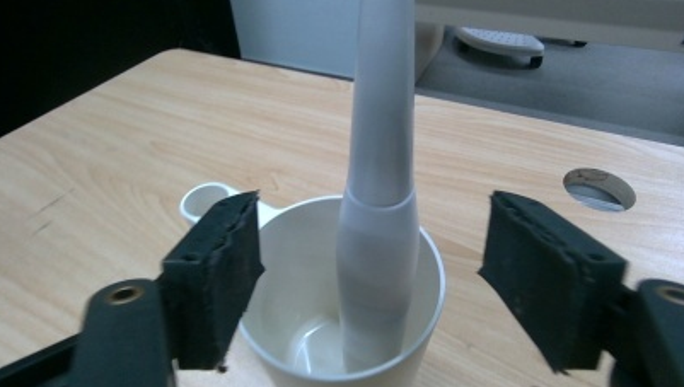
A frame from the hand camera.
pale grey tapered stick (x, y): (377,167)
